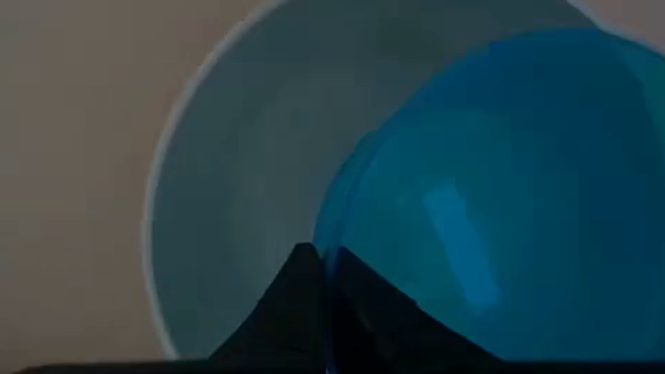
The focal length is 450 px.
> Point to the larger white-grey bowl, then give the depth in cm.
column 245, row 167, 20 cm
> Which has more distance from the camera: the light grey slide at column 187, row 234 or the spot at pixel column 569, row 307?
Light grey slide not visible.
